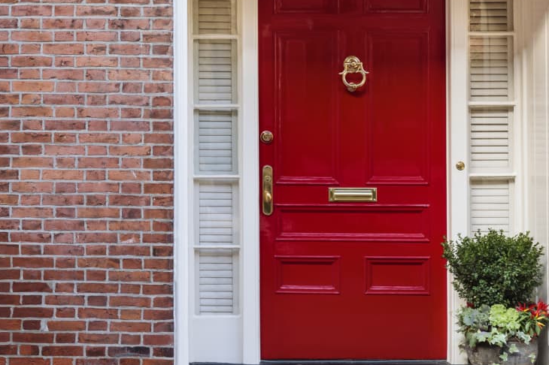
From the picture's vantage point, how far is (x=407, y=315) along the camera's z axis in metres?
5.32

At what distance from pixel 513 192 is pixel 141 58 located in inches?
102

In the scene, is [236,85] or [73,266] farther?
[236,85]

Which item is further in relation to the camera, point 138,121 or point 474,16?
point 474,16

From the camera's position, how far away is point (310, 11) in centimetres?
524

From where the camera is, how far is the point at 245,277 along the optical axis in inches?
203

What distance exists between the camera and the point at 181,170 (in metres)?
4.40

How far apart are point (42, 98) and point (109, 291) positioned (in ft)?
3.71

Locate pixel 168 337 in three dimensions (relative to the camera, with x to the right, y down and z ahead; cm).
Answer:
(-58, 86, 438)

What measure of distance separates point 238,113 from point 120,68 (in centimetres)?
108

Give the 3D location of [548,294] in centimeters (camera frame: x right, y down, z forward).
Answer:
(164, 67, 505)

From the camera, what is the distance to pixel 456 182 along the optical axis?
5301 mm

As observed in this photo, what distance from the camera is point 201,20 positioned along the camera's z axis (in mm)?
5174

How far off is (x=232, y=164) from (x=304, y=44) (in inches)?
36.1

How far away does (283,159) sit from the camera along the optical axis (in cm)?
523

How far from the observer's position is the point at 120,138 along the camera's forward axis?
4326mm

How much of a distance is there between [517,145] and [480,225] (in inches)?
22.3

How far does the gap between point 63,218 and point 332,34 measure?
2.14 m

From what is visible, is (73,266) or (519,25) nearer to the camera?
(73,266)

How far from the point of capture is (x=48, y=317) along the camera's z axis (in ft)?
14.2

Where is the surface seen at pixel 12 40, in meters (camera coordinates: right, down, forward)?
(-1.44, -0.78, 4.25)
